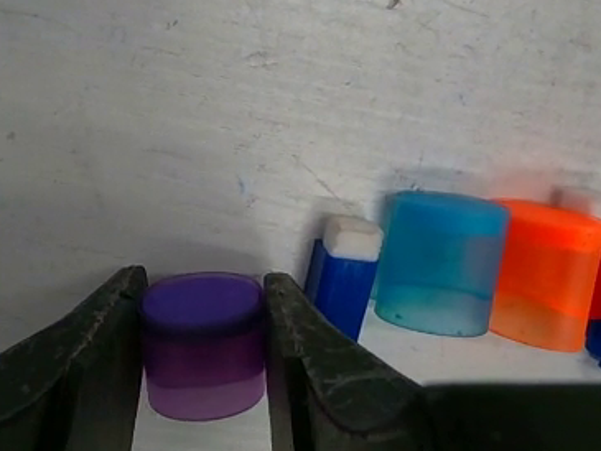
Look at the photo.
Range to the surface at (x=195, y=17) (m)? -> Roughly 0.134 m from the viewpoint.
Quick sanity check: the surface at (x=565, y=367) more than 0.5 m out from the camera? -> no
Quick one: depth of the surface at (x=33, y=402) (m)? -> The depth is 0.072 m.
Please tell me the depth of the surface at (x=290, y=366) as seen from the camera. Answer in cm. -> About 9.4 cm from the camera.
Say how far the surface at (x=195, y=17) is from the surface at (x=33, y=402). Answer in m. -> About 0.090 m.
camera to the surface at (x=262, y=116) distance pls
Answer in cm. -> The camera is 14.4 cm from the surface at (x=262, y=116).
